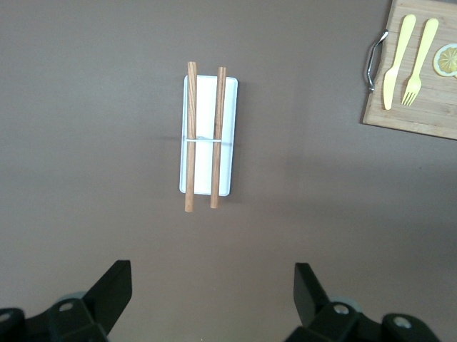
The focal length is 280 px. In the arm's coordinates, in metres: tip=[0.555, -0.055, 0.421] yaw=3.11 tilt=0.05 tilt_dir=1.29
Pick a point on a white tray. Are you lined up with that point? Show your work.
White tray: at (207, 83)
Going straight down, the gripper lands at: (228, 176)
Gap right in the picture: about -0.037 m
Gap up in the picture: about 0.187 m
Picture right, in the arm's axes = (cos(yaw), sin(yaw)) = (cos(3.11), sin(3.11)) = (-1.000, 0.032)
Picture up, in the arm's axes = (-sin(yaw), cos(yaw)) = (-0.032, -1.000)
Move = gap right * picture right + gap up * picture up = -0.037 * (-1.000, 0.032) + 0.187 * (-0.032, -1.000) = (0.031, -0.188) m
Goal = tip + move = (0.555, -0.055) + (0.031, -0.188) = (0.586, -0.243) m
Length of the move = sqrt(0.031^2 + (-0.188)^2) = 0.191 m
Lined up (within 0.02 m)? 0.191 >= 0.02, so no
